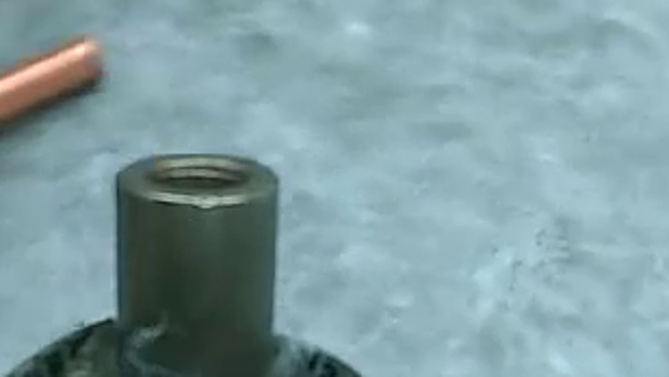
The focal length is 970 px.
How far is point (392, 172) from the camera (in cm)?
17.9
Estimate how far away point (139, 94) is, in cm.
18.8
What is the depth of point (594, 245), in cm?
17.3
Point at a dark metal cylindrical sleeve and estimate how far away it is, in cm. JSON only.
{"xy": [195, 215], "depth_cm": 10.6}
